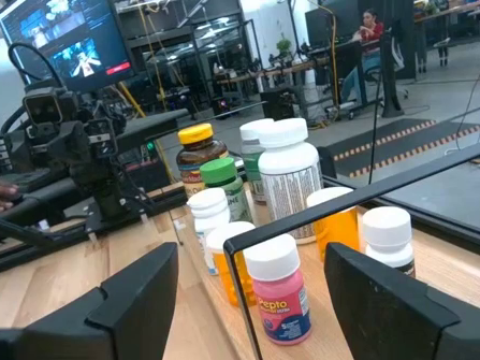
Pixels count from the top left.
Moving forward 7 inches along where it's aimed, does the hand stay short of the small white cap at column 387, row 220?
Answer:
nope
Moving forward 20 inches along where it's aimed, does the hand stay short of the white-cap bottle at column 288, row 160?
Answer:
nope
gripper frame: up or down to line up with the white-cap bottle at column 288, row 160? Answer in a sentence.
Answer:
The gripper should go down.
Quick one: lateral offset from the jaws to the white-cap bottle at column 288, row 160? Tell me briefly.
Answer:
Roughly 2.1 inches to the right.
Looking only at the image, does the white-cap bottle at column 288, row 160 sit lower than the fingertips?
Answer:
Nope.
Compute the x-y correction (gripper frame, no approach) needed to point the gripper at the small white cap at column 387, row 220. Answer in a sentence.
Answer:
It's 4.4 inches to the right and 2.1 inches down.
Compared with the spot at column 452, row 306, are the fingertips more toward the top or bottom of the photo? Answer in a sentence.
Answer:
The fingertips are closer to the top edge than the spot at column 452, row 306.
